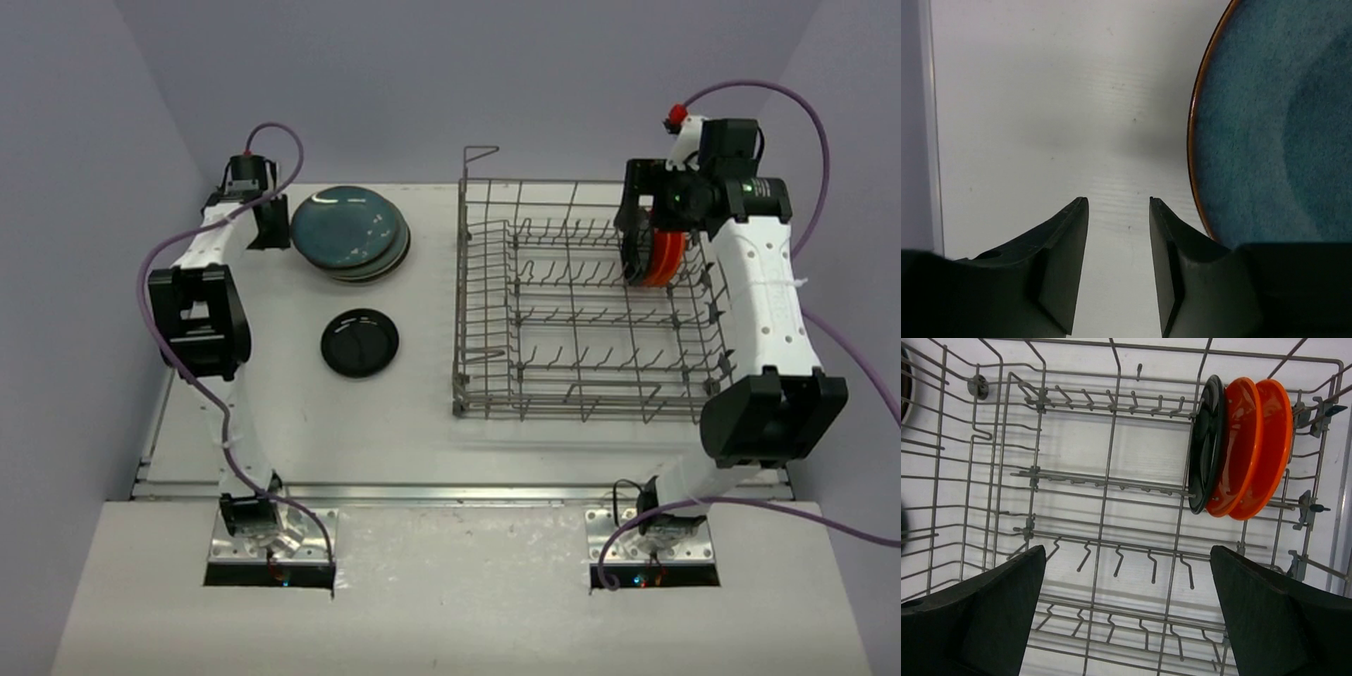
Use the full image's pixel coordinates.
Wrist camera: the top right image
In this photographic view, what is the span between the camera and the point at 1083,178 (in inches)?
9.19

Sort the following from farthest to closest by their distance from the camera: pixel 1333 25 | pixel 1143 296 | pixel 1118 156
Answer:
1. pixel 1143 296
2. pixel 1118 156
3. pixel 1333 25

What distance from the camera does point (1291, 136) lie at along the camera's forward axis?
13.5cm

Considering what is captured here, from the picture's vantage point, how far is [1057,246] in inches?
3.51

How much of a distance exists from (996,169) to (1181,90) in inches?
6.73

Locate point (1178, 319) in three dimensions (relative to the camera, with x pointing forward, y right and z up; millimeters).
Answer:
(74, 13, -40)

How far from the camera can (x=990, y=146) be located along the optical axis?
238 millimetres

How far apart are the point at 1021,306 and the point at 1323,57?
153 millimetres

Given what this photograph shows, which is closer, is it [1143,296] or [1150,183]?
[1150,183]

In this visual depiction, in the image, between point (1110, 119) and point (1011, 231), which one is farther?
point (1011, 231)

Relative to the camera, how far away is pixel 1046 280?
7.8cm

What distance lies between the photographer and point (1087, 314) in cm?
26.8

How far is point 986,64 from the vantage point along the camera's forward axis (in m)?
0.220

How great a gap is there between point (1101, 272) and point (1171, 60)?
0.191 m

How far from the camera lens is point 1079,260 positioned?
0.414 ft

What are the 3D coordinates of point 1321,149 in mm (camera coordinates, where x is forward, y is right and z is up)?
(137, 97, 12)

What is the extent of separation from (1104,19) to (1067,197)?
144 millimetres
